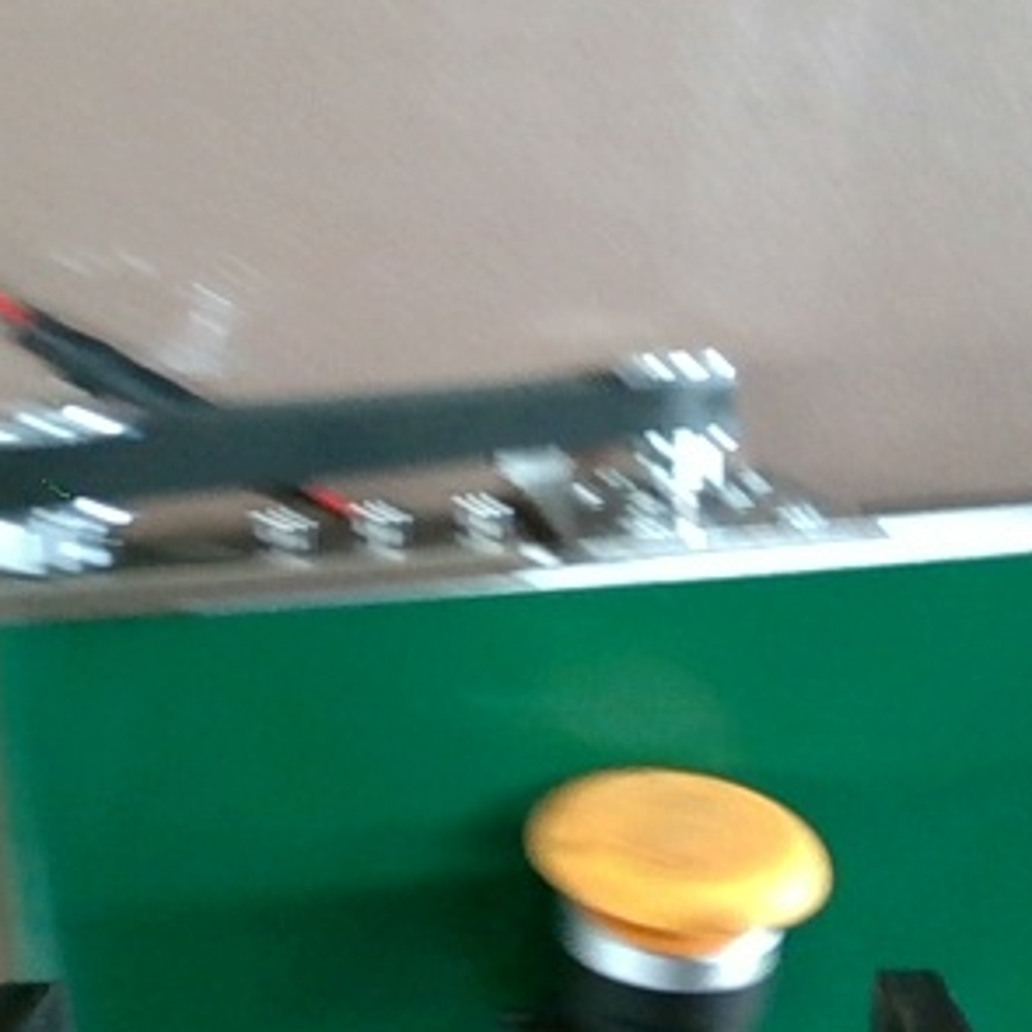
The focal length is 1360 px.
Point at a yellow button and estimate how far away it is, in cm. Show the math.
Pixel: (680, 862)
Edges: (532, 813), (817, 908)
Apparent size = √((817 - 532)² + (908 - 813)²) = 300 px
Physical size ≈ 4.3 cm
Distance = focal length · physical size / apparent size = 1360 · 4.3 / 300 = 19.5 cm
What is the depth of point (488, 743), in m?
0.198
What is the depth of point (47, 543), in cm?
18.6
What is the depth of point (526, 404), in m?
0.215
